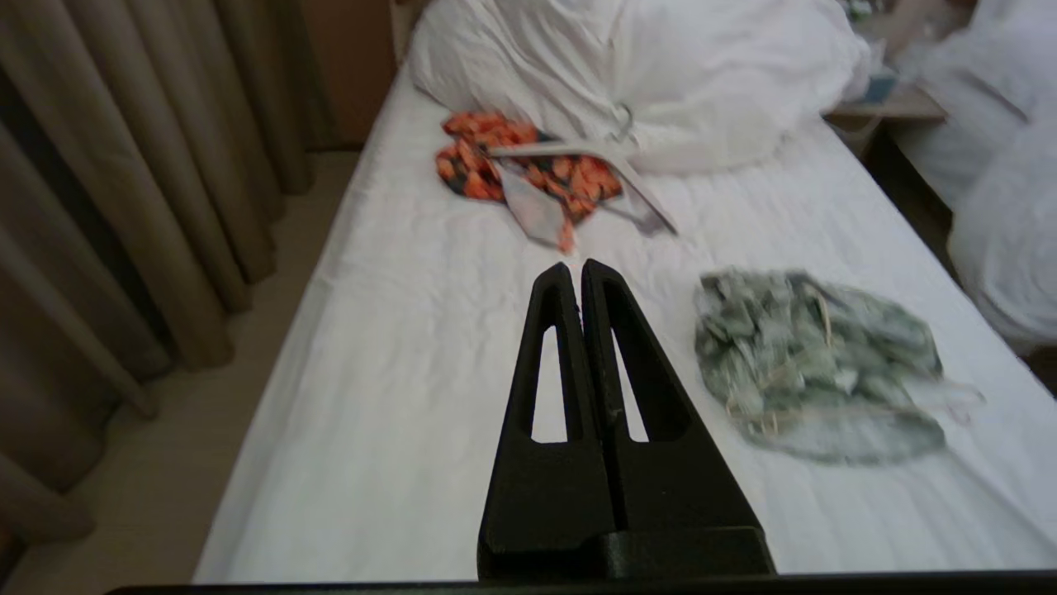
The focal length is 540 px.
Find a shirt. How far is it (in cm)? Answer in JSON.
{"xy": [812, 368], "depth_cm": 75.9}
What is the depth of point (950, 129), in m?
1.62
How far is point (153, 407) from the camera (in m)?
1.35
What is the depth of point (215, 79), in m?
1.51
